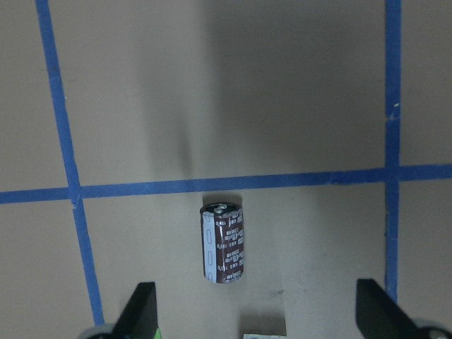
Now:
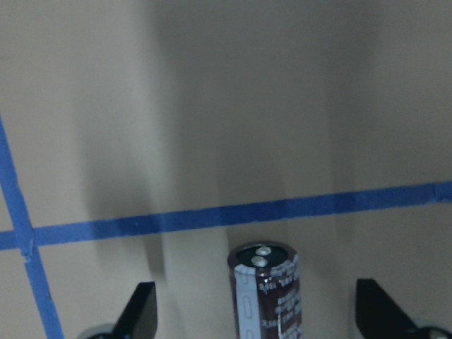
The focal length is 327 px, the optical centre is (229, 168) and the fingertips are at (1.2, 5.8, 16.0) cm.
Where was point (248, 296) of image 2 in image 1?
[209, 229]
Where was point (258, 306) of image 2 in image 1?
[215, 236]
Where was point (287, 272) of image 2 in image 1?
[233, 216]
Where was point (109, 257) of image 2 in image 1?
[127, 209]
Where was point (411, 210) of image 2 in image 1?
[315, 188]
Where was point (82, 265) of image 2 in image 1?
[110, 212]
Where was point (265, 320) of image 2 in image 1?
[218, 244]
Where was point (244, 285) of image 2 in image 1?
[207, 223]
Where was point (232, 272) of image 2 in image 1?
[201, 216]
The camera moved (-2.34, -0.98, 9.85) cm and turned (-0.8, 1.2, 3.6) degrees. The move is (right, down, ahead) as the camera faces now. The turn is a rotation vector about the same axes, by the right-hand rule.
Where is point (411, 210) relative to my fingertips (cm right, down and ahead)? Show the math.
Match in image 1: (315, 188)
Lens distortion: small
With the camera's turn undone = (315, 188) rotated by (0.8, -1.2, -3.6) degrees = (309, 178)
Shift in x = 309 − 411 = -102 px
Pixels from centre = 309 − 229 = 80 px
Depth = (focal length × move right − pixels from centre × move ahead) ÷ shift = (327 × (-2.34) − 80 × 9.85) ÷ (-102) = (-765.18 − 788) ÷ (-102) = -1553.18 ÷ (-102) = 15.2 cm
Right of the camera = (x − centre x) × depth ÷ focal length = (411 − 229) × 15.2 ÷ 327 = 8.5 cm
Down from the camera = (y − centre y) × depth ÷ focal length = (210 − 168) × 15.2 ÷ 327 = 2.0 cm
Offset = (right, down, depth) − fingertips = (8.5, 2.0, 15.2) − (1.2, 5.8, 16.0) = (7.3, -3.8, -0.8) cm
Between the fingers? no
